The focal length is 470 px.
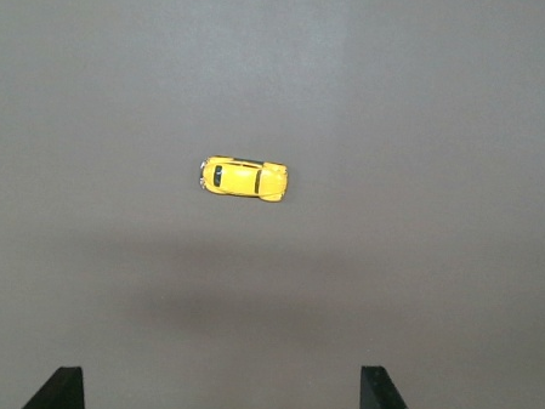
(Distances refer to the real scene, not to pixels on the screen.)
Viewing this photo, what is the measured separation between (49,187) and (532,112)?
0.628 m

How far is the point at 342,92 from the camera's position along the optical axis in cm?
59.4

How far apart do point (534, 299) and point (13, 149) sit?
71.9 cm

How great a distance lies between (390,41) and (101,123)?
1.232ft

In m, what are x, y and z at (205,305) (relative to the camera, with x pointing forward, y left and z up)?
(0.631, 0.090, -0.135)

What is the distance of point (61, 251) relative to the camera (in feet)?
1.993

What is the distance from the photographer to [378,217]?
0.624m

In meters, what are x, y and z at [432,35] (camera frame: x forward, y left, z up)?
(0.588, -0.199, 0.210)

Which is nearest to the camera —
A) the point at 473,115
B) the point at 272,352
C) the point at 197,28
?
the point at 197,28

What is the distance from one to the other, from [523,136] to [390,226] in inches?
8.11

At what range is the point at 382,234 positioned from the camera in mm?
628

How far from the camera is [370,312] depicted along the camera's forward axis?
2.119 feet

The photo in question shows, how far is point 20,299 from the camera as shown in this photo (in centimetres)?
61.5

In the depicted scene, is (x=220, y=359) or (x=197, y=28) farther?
(x=220, y=359)

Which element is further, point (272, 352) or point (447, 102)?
point (272, 352)

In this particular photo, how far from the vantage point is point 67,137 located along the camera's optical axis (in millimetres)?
583

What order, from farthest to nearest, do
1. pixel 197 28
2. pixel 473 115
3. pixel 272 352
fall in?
1. pixel 272 352
2. pixel 473 115
3. pixel 197 28

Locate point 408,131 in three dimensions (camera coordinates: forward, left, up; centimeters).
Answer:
(60.7, -17.3, 9.3)

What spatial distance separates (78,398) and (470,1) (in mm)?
617

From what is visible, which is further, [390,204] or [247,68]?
[390,204]

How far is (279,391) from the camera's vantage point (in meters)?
0.658

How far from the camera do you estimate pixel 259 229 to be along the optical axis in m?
0.618

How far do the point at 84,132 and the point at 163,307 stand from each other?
0.251 m
